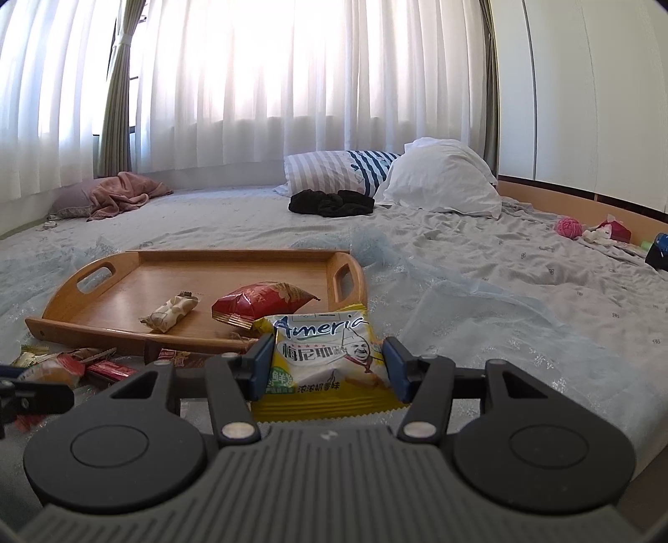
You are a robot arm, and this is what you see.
Is the tray at pixel [233, 271] nearer to the point the photo was taken from than the red bag at pixel [259, 299]? nope
So how far away from us is the yellow snack bag at pixel [325, 355] in this picture? Use mm. Leave out the unit. 135
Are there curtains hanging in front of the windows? Yes, sheer white curtains are hanging in front of the windows.
What's the range from the camera to the spot at pixel [170, 311]? Use mm. Leave out the unit. 268
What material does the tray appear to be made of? The tray appears to be made of wood.
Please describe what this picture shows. The picture shows a black gripper holding a yellow snack packet in front of a handled tray with other wrapped snacks, on a large bed with pillows near curtained windows.
